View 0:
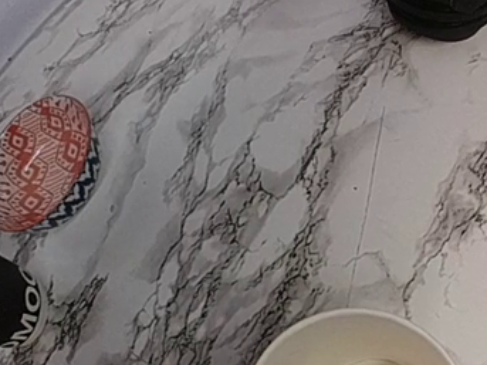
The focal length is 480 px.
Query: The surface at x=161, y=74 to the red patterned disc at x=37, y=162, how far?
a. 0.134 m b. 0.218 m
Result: a. 0.134 m
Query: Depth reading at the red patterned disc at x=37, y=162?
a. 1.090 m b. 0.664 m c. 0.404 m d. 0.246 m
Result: c. 0.404 m
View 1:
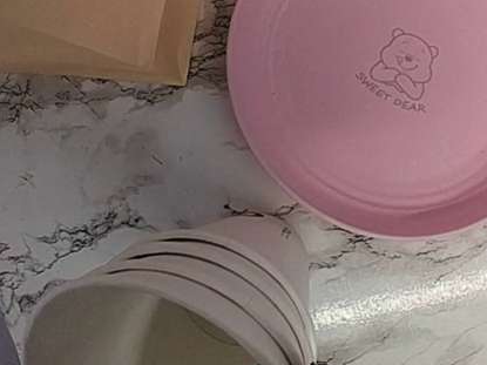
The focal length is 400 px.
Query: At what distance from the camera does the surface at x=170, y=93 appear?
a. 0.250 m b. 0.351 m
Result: a. 0.250 m
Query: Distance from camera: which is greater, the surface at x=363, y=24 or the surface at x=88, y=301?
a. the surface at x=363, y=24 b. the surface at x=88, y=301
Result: a. the surface at x=363, y=24
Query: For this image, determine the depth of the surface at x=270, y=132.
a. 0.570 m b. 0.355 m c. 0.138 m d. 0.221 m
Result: d. 0.221 m
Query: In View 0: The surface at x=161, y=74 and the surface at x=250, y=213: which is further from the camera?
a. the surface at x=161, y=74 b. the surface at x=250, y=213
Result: a. the surface at x=161, y=74
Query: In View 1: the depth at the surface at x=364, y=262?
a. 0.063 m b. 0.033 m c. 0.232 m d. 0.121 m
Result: c. 0.232 m
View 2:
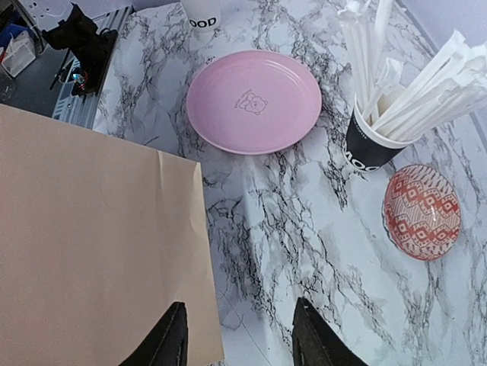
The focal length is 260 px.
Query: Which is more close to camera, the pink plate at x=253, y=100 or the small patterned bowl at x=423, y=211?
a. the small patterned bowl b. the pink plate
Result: a. the small patterned bowl
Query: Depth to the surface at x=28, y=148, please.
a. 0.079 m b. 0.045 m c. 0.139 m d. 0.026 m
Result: c. 0.139 m
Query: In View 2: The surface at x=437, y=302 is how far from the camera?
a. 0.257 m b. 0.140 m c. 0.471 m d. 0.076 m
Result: a. 0.257 m
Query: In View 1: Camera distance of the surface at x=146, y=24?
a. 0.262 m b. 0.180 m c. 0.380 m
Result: b. 0.180 m
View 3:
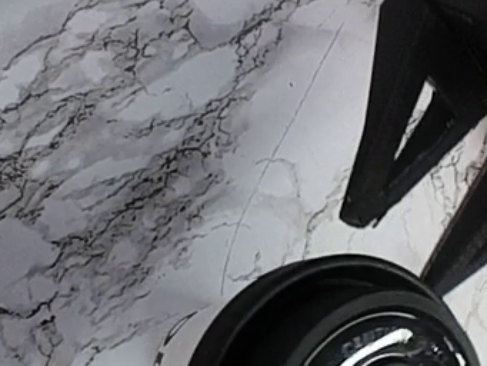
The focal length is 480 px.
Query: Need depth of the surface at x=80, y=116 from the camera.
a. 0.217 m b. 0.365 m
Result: a. 0.217 m
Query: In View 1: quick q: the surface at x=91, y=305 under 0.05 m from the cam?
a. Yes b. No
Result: b. No
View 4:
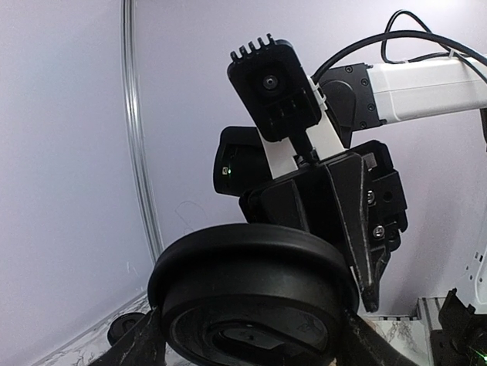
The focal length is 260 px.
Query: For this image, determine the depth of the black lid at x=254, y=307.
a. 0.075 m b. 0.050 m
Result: a. 0.075 m
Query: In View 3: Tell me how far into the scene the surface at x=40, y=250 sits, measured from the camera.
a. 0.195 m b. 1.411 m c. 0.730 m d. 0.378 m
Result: a. 0.195 m
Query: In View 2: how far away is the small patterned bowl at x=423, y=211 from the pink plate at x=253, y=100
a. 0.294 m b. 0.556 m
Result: a. 0.294 m
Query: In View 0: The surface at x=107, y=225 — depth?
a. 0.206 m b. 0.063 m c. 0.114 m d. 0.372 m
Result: d. 0.372 m
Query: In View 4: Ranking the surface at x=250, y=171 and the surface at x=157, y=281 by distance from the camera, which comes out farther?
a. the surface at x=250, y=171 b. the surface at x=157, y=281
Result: a. the surface at x=250, y=171
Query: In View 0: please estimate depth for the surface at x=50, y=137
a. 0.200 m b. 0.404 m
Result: b. 0.404 m
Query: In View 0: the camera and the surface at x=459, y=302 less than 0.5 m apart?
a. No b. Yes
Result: b. Yes
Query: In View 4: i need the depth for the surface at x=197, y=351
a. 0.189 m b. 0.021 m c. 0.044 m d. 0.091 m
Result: d. 0.091 m
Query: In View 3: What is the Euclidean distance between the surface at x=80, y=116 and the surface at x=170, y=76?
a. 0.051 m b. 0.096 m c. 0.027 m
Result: a. 0.051 m
